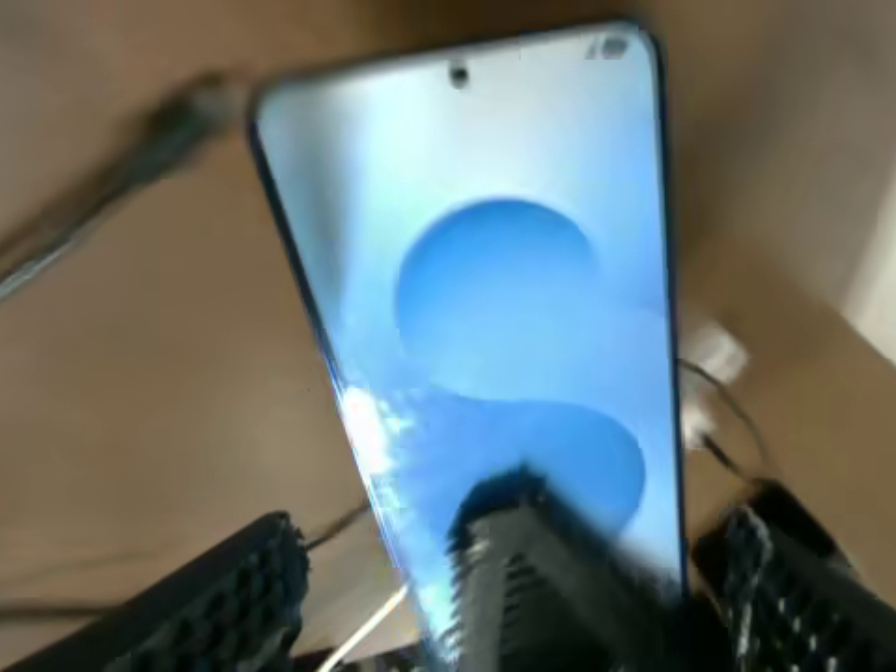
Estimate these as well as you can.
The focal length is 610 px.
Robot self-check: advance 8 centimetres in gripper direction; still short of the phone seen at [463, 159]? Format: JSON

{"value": false}

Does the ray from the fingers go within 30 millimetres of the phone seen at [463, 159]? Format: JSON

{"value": false}

